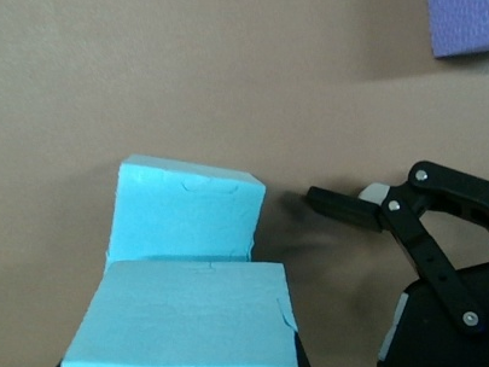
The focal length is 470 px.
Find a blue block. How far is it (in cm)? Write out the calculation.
Location: (180, 365)
Opposite edges: (64, 358), (296, 358)
Span in the image = 296 - 64 = 232 px
Real span ≈ 5.6 cm
Depth = focal length * real span / span in the image = 470 * 5.6 / 232 = 11.3 cm
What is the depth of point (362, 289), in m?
0.263
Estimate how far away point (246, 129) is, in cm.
24.9
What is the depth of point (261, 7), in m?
0.242
